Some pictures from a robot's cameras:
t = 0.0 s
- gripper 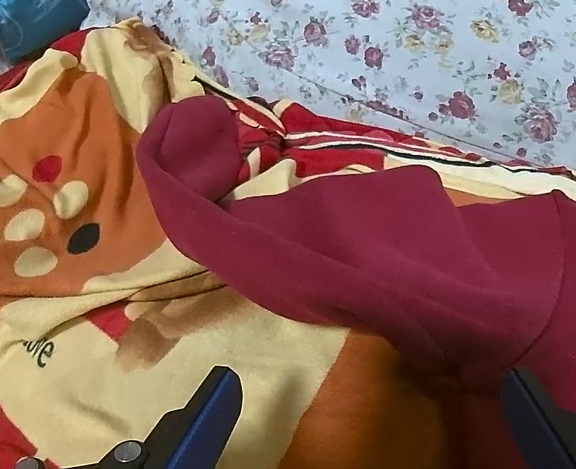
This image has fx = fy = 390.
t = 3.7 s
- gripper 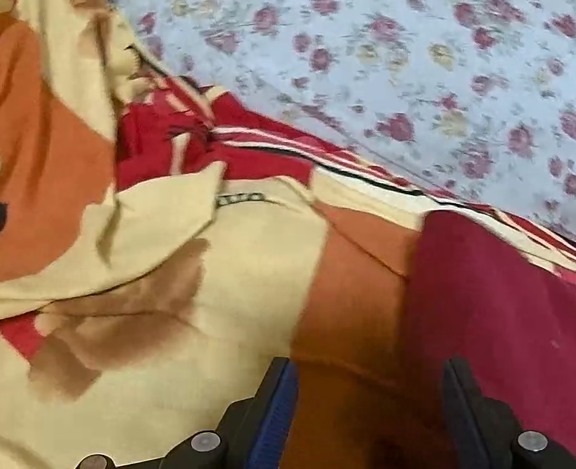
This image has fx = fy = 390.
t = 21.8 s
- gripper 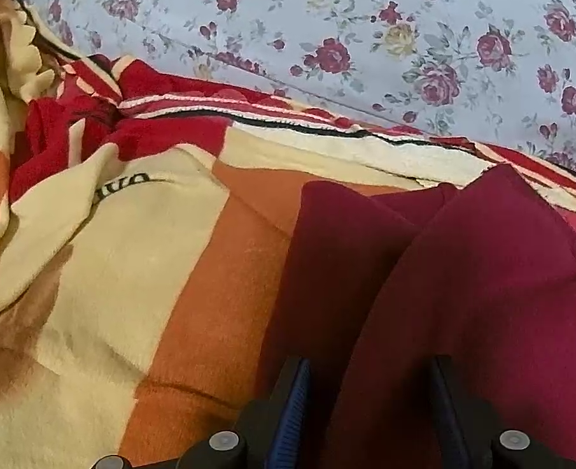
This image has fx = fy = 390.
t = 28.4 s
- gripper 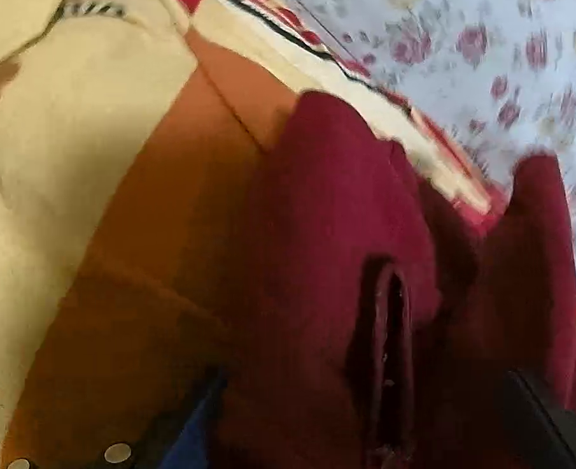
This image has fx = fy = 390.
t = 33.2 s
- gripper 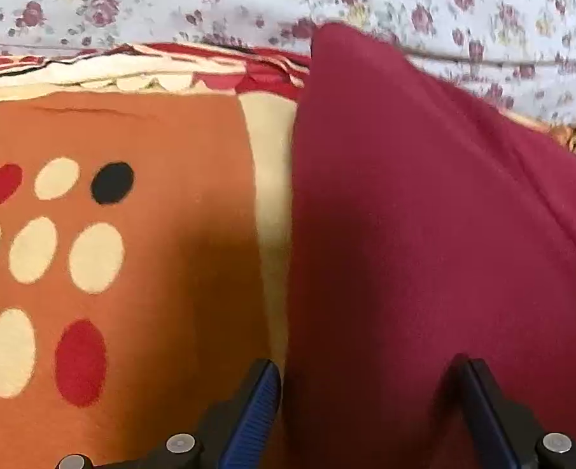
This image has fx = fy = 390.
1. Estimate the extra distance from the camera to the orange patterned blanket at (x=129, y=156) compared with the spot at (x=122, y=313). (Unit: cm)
6.4 centimeters
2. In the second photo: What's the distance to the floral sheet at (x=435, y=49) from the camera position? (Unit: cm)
30.9 centimeters
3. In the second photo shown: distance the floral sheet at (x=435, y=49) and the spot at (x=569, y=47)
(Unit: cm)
14.5 centimeters
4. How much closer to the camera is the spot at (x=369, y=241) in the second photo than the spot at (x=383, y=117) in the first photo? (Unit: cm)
9.0 centimeters
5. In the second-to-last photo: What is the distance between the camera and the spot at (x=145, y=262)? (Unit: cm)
12.6 centimeters
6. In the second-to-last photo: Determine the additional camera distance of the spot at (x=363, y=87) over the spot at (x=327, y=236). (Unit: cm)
13.8 centimeters
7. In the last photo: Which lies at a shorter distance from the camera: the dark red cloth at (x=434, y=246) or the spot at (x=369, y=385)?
the spot at (x=369, y=385)
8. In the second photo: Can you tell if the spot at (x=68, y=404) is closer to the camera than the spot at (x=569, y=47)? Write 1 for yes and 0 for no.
1
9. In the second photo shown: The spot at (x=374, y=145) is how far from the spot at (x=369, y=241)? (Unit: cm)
11.6 centimeters
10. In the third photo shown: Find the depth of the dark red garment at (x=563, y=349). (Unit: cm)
10.9 centimeters
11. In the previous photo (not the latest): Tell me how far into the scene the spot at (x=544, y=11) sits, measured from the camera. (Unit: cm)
22.7 centimeters
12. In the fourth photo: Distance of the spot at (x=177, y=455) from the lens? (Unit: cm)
7.5 centimeters
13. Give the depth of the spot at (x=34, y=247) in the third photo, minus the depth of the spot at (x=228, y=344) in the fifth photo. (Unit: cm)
2.6 centimeters
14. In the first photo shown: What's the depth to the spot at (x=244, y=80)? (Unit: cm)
40.9 centimeters
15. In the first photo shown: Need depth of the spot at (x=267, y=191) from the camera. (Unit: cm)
28.0 centimeters
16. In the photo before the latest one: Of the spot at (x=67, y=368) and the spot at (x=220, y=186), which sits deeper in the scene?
the spot at (x=220, y=186)
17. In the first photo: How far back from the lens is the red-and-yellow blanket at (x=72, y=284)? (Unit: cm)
21.9 centimeters
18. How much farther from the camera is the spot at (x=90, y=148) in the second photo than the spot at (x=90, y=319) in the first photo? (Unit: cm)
4.4 centimeters
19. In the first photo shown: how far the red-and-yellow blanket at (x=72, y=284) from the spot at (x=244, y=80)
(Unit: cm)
28.6 centimeters
